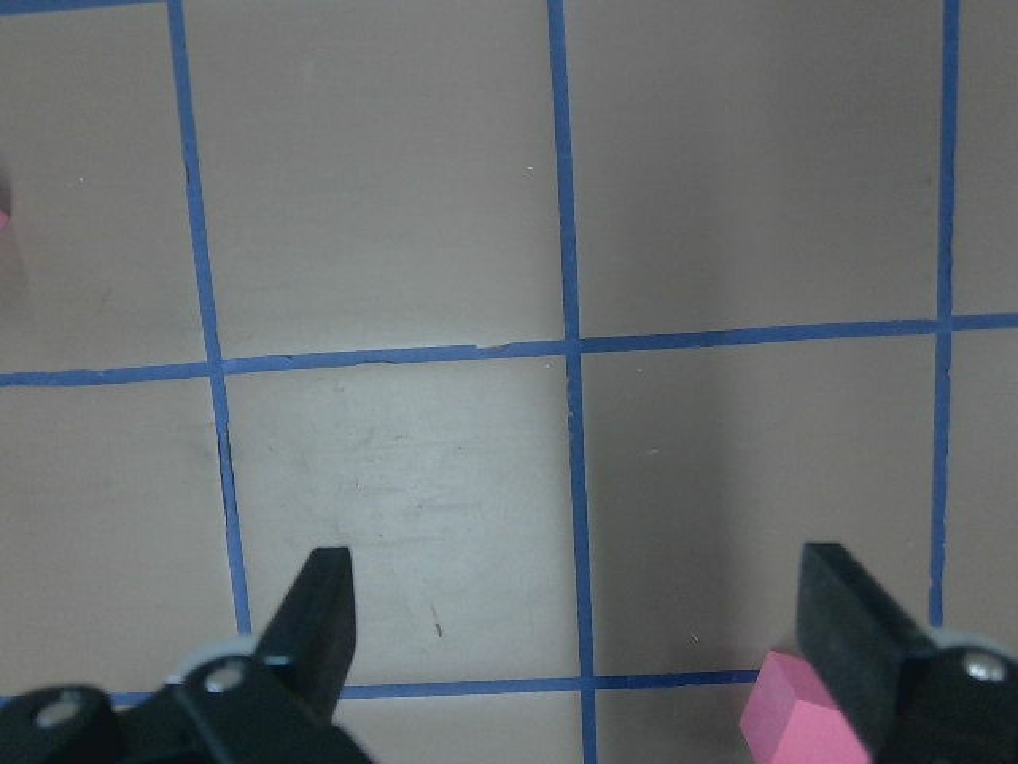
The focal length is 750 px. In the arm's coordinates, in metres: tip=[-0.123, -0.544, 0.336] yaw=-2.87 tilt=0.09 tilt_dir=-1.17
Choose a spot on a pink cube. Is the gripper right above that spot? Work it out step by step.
Pink cube: at (792, 723)
Where the gripper would land: (557, 377)
Error right in the image ≈ 0.140 m
Error up in the image ≈ -0.207 m
Image right, in the arm's axes = (cos(yaw), sin(yaw)) = (cos(-2.87), sin(-2.87)) = (-0.963, -0.268)
Image up, in the arm's axes = (-sin(yaw), cos(yaw)) = (0.268, -0.963)
Move = error right · image right + error up · image up = 0.140 · (-0.963, -0.268) + (-0.207) · (0.268, -0.963) = (-0.190, 0.162) m
Target = tip + move = (-0.123, -0.544) + (-0.190, 0.162) = (-0.313, -0.382) m
Distance to move = √((-0.190)² + 0.162²) = 0.250 m
Lined up (within 0.02 m)? 0.250 ≥ 0.02, so no
